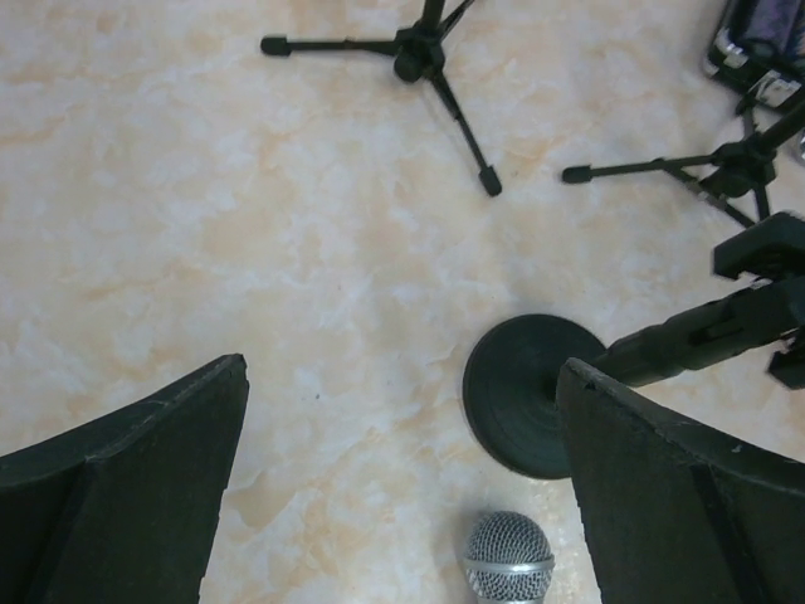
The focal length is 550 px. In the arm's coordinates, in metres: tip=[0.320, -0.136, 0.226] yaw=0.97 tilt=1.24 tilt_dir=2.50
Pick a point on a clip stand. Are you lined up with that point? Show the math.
Clip stand: pixel (415, 47)
Spot straight below the gripper: (355, 450)
Gap right in the picture ≈ 0.033 m
Gap up in the picture ≈ 0.284 m
Picture right, in the arm's axes = (cos(yaw), sin(yaw)) = (cos(0.97), sin(0.97)) = (0.565, 0.825)
Picture up, in the arm's axes = (-sin(yaw), cos(yaw)) = (-0.825, 0.565)
Move = gap right × picture right + gap up × picture up = 0.033 × (0.565, 0.825) + 0.284 × (-0.825, 0.565) = (-0.216, 0.188) m
New position = tip + move = (0.320, -0.136) + (-0.216, 0.188) = (0.104, 0.052) m
Distance to move = √((-0.216)² + 0.188²) = 0.286 m
Lined up (within 0.02 m)? 0.286 ≥ 0.02, so no
